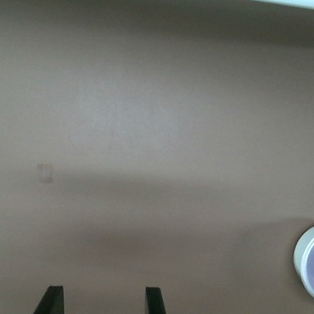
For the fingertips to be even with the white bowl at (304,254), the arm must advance 11 in.
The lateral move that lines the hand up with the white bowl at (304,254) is 10 in right.
